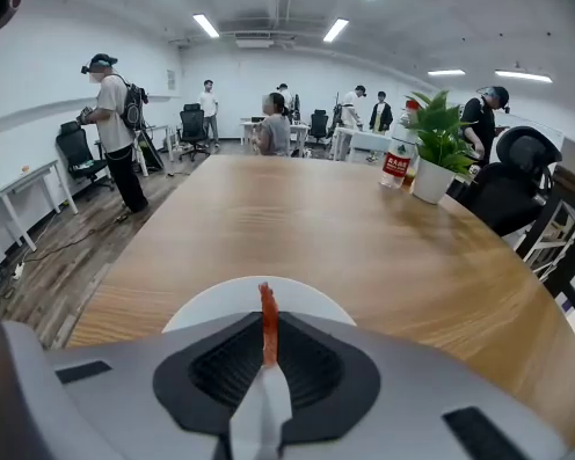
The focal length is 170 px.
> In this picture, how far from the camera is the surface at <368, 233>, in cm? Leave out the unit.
28.1
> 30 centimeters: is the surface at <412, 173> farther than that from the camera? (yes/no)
Yes.
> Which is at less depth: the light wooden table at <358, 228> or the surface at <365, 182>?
light wooden table at <358, 228>
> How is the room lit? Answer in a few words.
Brightly, by ceiling lights
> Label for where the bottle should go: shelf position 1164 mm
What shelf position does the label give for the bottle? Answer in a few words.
1164 mm
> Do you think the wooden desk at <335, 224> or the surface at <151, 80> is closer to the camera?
wooden desk at <335, 224>
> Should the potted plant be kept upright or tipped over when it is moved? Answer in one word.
Upright
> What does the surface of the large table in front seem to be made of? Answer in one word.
Wood
